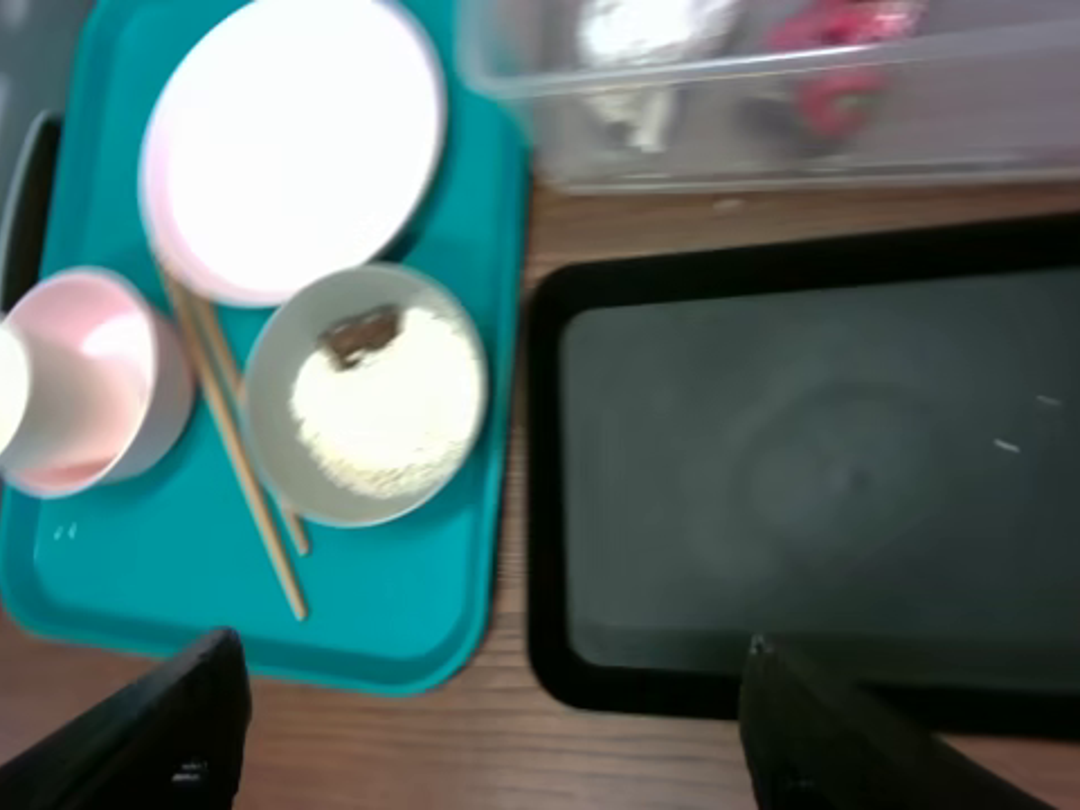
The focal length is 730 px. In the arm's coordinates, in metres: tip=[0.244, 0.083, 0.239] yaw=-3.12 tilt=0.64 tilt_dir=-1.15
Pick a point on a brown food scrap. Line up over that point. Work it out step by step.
Brown food scrap: at (358, 336)
Going straight down, the gripper lands at: (644, 561)
Offset right in the image ≈ -0.132 m
Offset up in the image ≈ 0.105 m
Image right, in the arm's axes = (cos(yaw), sin(yaw)) = (cos(-3.12), sin(-3.12)) = (-1.000, -0.022)
Image up, in the arm's axes = (-sin(yaw), cos(yaw)) = (0.022, -1.000)
Move = offset right × image right + offset up × image up = -0.132 × (-1.000, -0.022) + 0.105 × (0.022, -1.000) = (0.134, -0.102) m
Target = tip + move = (0.244, 0.083) + (0.134, -0.102) = (0.378, -0.019) m
Distance to move = √(0.134² + (-0.102)²) = 0.168 m
Lined up to begin with (within 0.02 m)? 0.168 ≥ 0.02, so no
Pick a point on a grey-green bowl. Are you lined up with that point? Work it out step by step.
Grey-green bowl: at (345, 293)
Going straight down, the gripper lands at: (644, 561)
Offset right in the image ≈ -0.137 m
Offset up in the image ≈ 0.126 m
Image right, in the arm's axes = (cos(yaw), sin(yaw)) = (cos(-3.12), sin(-3.12)) = (-1.000, -0.022)
Image up, in the arm's axes = (-sin(yaw), cos(yaw)) = (0.022, -1.000)
Move = offset right × image right + offset up × image up = -0.137 × (-1.000, -0.022) + 0.126 × (0.022, -1.000) = (0.140, -0.123) m
Target = tip + move = (0.244, 0.083) + (0.140, -0.123) = (0.384, -0.040) m
Distance to move = √(0.140² + (-0.123)²) = 0.186 m
Lined up (within 0.02 m)? 0.186 ≥ 0.02, so no
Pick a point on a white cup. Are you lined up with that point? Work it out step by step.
White cup: at (25, 406)
Going straight down, the gripper lands at: (644, 561)
Offset right in the image ≈ -0.271 m
Offset up in the image ≈ 0.067 m
Image right, in the arm's axes = (cos(yaw), sin(yaw)) = (cos(-3.12), sin(-3.12)) = (-1.000, -0.022)
Image up, in the arm's axes = (-sin(yaw), cos(yaw)) = (0.022, -1.000)
Move = offset right × image right + offset up × image up = -0.271 × (-1.000, -0.022) + 0.067 × (0.022, -1.000) = (0.272, -0.061) m
Target = tip + move = (0.244, 0.083) + (0.272, -0.061) = (0.516, 0.022) m
Distance to move = √(0.272² + (-0.061)²) = 0.279 m
Lined up (within 0.02 m)? 0.279 ≥ 0.02, so no
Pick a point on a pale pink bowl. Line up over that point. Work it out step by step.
Pale pink bowl: at (84, 307)
Going straight down, the gripper lands at: (644, 561)
Offset right in the image ≈ -0.303 m
Offset up in the image ≈ 0.133 m
Image right, in the arm's axes = (cos(yaw), sin(yaw)) = (cos(-3.12), sin(-3.12)) = (-1.000, -0.022)
Image up, in the arm's axes = (-sin(yaw), cos(yaw)) = (0.022, -1.000)
Move = offset right × image right + offset up × image up = -0.303 × (-1.000, -0.022) + 0.133 × (0.022, -1.000) = (0.306, -0.126) m
Target = tip + move = (0.244, 0.083) + (0.306, -0.126) = (0.550, -0.043) m
Distance to move = √(0.306² + (-0.126)²) = 0.331 m
Lined up to begin with (within 0.02 m)? 0.331 ≥ 0.02, so no
